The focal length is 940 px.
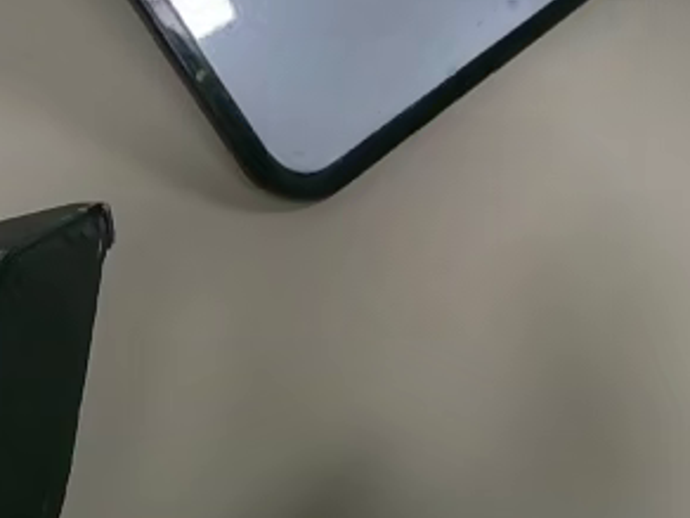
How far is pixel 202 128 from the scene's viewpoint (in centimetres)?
18.1

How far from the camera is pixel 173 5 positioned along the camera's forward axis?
160mm

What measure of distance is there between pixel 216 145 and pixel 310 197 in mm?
24

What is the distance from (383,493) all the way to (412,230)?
51 mm

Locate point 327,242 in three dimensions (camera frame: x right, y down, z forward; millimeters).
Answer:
(-3, -3, 167)

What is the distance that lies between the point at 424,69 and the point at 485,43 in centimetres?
1.6

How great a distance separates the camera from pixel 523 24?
19.0 centimetres

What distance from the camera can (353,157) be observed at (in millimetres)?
171

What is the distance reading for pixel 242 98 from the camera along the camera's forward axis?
16.3cm

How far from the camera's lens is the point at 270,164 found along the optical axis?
0.538 ft

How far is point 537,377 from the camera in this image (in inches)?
5.73

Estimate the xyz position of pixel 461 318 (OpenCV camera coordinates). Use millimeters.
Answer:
(19, 10, 157)

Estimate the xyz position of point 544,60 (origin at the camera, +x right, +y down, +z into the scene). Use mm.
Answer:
(42, -42, 195)

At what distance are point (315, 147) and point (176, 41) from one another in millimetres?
31

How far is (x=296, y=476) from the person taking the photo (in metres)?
0.14

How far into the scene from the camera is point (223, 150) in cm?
17.9

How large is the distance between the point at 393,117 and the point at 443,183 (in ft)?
0.05

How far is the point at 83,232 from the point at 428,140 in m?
0.10
